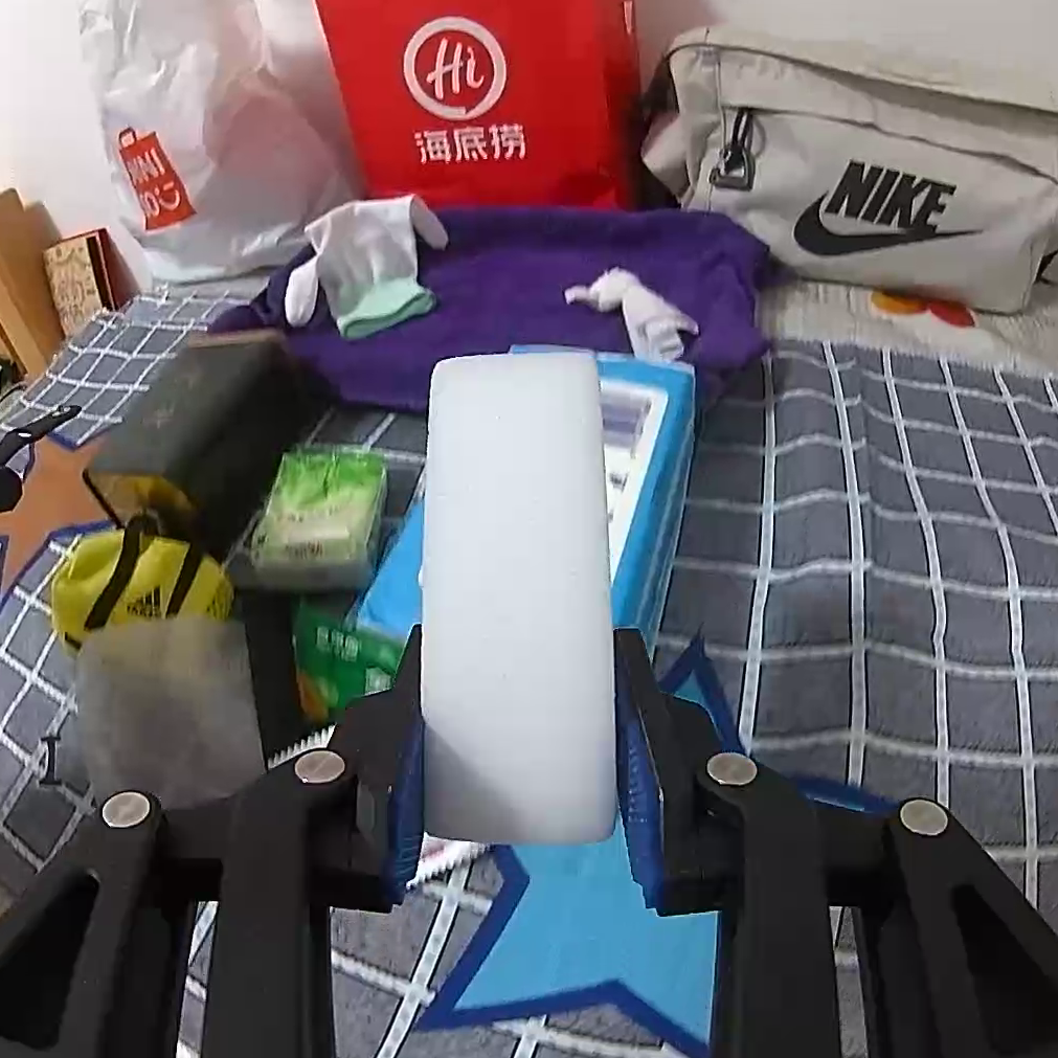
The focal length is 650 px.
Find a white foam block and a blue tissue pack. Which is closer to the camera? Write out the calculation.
White foam block: at (515, 575), depth ≈ 10.4 cm
Blue tissue pack: at (649, 405), depth ≈ 25.9 cm
Depths: 10.4 < 25.9
Closer to the camera: white foam block
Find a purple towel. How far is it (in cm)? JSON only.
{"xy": [503, 277], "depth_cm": 46.1}
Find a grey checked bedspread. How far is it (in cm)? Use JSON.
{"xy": [951, 584], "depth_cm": 23.4}
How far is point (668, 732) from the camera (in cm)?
8.4
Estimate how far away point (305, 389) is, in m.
0.367
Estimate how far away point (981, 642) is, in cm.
21.5
